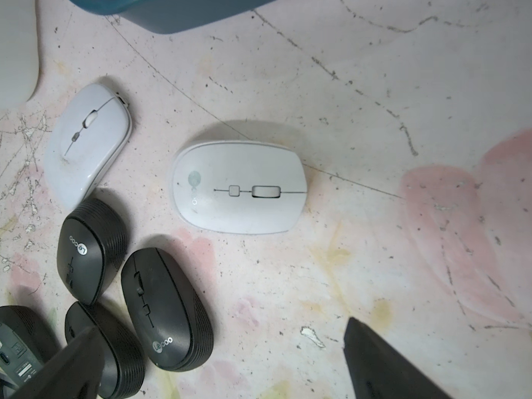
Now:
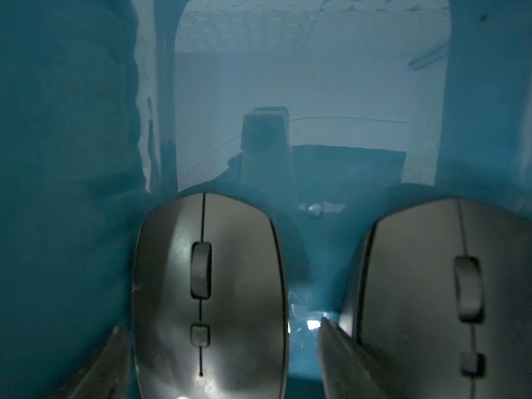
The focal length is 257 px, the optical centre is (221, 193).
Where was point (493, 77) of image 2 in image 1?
out of view
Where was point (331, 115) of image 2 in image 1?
out of view
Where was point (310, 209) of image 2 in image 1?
out of view
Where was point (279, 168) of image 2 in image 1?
out of view
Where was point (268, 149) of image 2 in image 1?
out of view
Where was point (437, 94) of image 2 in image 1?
out of view
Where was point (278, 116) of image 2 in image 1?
out of view
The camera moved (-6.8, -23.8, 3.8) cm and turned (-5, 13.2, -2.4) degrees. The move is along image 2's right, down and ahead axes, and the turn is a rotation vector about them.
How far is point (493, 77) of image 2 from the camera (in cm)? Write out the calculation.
Match in image 1: out of view, so can't triangulate
Estimated depth ≈ 8.1 cm
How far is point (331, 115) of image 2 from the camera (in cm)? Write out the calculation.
Match in image 1: out of view, so can't triangulate
Estimated depth ≈ 9.1 cm
